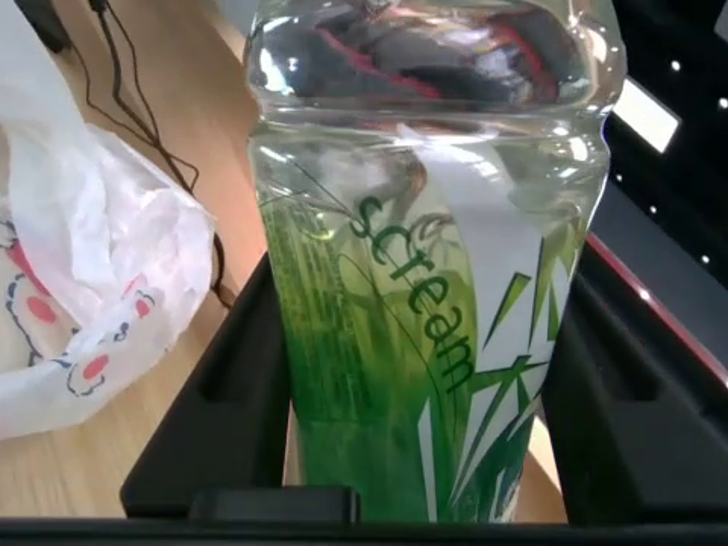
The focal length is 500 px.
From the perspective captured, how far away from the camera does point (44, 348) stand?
28.2 cm

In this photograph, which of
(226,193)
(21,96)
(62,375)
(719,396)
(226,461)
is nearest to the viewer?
(226,461)

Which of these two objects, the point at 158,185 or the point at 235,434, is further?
the point at 158,185

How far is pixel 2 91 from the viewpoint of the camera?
318mm

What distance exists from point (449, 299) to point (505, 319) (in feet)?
0.036

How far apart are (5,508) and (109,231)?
0.627 ft

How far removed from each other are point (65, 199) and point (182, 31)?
482 millimetres

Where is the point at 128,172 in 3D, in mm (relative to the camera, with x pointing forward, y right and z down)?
(357, -169, -72)

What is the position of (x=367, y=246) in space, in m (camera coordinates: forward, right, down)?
(0.078, 0.001, -0.004)

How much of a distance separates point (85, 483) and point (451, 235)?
0.884ft

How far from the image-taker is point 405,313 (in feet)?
0.267

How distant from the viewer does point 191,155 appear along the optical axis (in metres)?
0.649

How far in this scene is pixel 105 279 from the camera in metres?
0.329

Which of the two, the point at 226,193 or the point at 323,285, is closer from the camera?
the point at 323,285

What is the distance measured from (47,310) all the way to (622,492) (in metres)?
0.324

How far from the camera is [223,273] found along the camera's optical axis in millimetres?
561

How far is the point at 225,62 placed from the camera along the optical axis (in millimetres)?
669

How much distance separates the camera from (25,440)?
24.6 centimetres

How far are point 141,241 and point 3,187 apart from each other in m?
0.092

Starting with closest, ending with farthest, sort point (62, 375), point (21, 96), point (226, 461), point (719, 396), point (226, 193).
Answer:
point (226, 461)
point (62, 375)
point (21, 96)
point (226, 193)
point (719, 396)

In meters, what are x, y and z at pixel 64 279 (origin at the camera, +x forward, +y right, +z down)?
(0.319, -0.191, 0.004)

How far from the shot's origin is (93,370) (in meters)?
0.219
